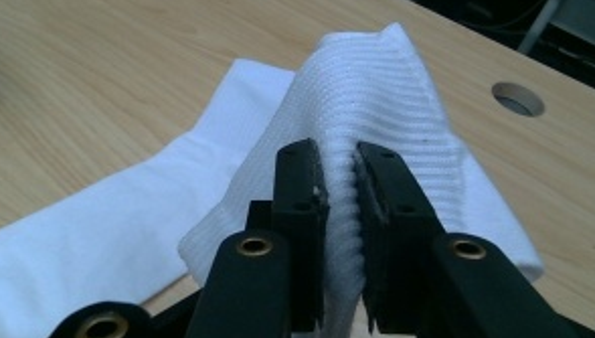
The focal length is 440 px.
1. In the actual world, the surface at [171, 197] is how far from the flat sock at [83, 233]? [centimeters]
5.0 cm
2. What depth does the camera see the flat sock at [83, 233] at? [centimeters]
23.8 cm
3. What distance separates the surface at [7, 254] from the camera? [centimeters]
22.5 cm
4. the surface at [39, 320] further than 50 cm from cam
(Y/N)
N
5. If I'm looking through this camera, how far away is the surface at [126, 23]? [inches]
15.1 in
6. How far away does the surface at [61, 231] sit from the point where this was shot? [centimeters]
23.7 cm
